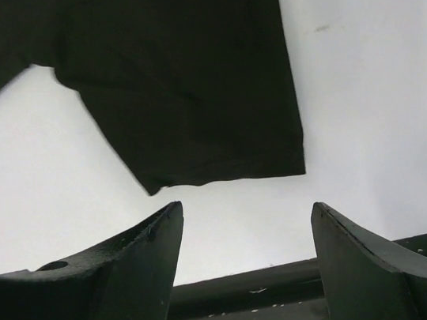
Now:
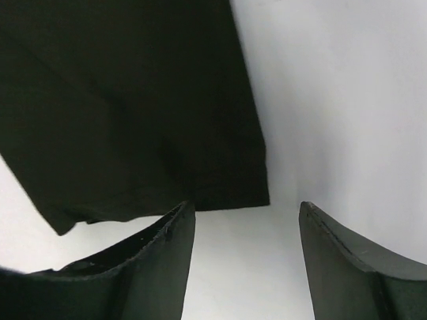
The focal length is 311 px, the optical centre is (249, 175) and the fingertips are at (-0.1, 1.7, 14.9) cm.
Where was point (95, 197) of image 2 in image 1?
[178, 169]
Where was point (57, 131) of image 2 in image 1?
[151, 121]
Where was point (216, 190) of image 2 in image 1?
[268, 164]
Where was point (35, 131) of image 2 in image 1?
[135, 121]
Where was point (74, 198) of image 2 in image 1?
[162, 169]
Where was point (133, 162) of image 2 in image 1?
[208, 144]
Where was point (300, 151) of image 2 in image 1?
[329, 136]
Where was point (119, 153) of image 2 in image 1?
[198, 138]
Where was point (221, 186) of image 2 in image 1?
[271, 161]
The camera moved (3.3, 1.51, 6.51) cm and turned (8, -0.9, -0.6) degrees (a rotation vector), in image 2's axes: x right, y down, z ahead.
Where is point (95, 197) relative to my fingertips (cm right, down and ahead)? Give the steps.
In image 1: (178, 169)
Lens distortion: small
With the camera's turn undone = (178, 169) rotated by (-8, 0.9, 0.6) degrees = (182, 212)
Disparity in x = 182 − 95 = 87 px
Pixels from centre = 182 − 249 = -67 px
Depth = (focal length × move right − pixels from centre × move ahead) ÷ disparity = (311 × 3.3 − (-67) × 6.51) ÷ 87 = (1026.3 − (-436.17)) ÷ 87 = 1462.47 ÷ 87 = 16.8 cm
Right of the camera ≈ -8.4 cm
Down from the camera ≈ 1.3 cm
Offset = (right, down, depth) − fingertips = (-8.4, 1.3, 16.8) − (-0.1, 1.7, 14.9) = (-8.3, -0.4, 1.9) cm
If I closed now, would that point be between the fingertips? no
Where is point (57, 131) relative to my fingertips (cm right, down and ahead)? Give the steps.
In image 1: (151, 121)
Lens distortion: small
With the camera's turn undone = (151, 121) rotated by (-8, 0.9, 0.6) degrees = (158, 164)
Disparity in x = 158 − 57 = 101 px
Pixels from centre = 158 − 249 = -91 px
Depth = (focal length × move right − pixels from centre × move ahead) ÷ disparity = (311 × 3.3 − (-91) × 6.51) ÷ 101 = (1026.3 − (-592.41)) ÷ 101 = 1618.71 ÷ 101 = 16.0 cm
Right of the camera = (x − centre x) × depth ÷ focal length = (57 − 249) × 16.0 ÷ 311 = -9.9 cm
Down from the camera = (y − centre y) × depth ÷ focal length = (131 − 175) × 16.0 ÷ 311 = -2.3 cm
Offset = (right, down, depth) − fingertips = (-9.9, -2.3, 16.0) − (-0.1, 1.7, 14.9) = (-9.8, -4.0, 1.1) cm
If I closed now, would that point be between the fingertips? no
